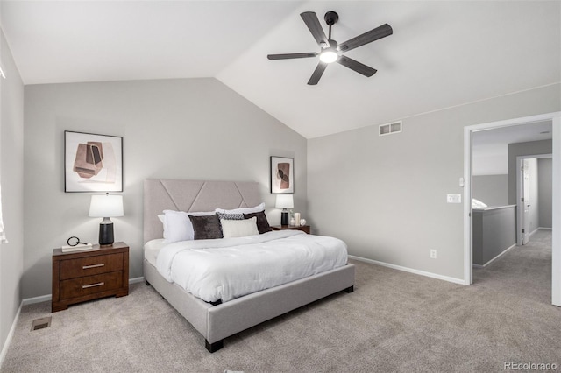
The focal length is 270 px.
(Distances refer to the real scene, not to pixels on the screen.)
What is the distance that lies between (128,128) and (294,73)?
2.47 m

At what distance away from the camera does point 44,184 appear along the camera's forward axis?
3.22 meters

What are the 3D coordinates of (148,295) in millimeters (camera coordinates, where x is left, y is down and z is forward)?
(1594, 1319, 3320)

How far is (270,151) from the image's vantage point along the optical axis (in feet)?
17.8

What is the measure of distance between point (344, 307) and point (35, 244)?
3591mm

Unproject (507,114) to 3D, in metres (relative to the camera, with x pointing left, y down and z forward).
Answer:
(-2.82, -0.90, 3.40)

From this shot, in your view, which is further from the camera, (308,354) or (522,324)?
(522,324)

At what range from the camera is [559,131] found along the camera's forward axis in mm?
3049

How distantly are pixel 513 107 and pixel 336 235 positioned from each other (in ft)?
11.1

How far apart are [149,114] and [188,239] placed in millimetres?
1932

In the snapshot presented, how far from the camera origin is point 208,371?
6.29 ft

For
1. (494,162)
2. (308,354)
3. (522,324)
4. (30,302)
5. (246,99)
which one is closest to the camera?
(308,354)

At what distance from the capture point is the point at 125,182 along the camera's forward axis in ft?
12.4

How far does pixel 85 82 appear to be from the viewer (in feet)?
11.5

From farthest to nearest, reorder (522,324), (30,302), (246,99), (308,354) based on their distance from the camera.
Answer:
(246,99), (30,302), (522,324), (308,354)

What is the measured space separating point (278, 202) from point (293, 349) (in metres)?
3.26

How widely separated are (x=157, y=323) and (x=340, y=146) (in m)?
4.21

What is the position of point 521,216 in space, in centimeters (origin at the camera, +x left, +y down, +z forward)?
(-564, 71, 644)

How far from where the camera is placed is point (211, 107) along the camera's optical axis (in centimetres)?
461

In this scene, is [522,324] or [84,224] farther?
[84,224]

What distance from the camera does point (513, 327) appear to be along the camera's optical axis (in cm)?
253

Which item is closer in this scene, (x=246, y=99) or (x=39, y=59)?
(x=39, y=59)

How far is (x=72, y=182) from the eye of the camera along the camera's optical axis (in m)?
3.38
